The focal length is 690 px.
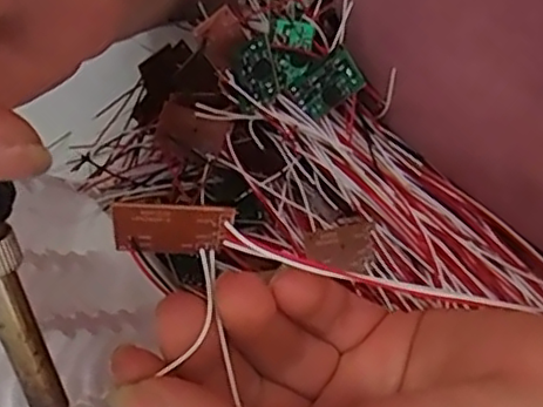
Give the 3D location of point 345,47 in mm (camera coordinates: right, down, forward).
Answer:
(28, -59, 260)

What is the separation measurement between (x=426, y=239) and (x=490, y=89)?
0.07 m

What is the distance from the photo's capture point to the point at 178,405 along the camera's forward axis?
0.17m

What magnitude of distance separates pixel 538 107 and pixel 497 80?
16 mm

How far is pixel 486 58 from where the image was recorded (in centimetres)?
22.3

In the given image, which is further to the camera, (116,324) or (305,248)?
(305,248)

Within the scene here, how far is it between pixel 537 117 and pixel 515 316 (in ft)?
0.24

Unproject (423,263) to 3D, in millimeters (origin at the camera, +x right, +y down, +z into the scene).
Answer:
(59, 23, 263)

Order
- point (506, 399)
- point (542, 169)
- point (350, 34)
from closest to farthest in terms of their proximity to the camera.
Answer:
point (506, 399)
point (542, 169)
point (350, 34)

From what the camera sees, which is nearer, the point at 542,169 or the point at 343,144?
the point at 542,169

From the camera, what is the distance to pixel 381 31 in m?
0.25

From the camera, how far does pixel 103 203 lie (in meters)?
0.28

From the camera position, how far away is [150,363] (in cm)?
17.7

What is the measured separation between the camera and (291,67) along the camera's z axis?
276 millimetres

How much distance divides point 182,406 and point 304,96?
14.4cm

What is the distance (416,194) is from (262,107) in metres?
0.07

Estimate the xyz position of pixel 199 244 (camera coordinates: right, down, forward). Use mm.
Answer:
(-18, 10, 176)

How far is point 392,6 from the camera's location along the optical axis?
23.9 cm

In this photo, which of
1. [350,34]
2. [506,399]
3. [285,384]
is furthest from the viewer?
[350,34]

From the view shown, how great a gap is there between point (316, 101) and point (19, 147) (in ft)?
0.52

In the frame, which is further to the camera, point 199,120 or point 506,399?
point 199,120

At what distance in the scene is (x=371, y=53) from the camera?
0.25 metres

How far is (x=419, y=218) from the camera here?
26.7 centimetres
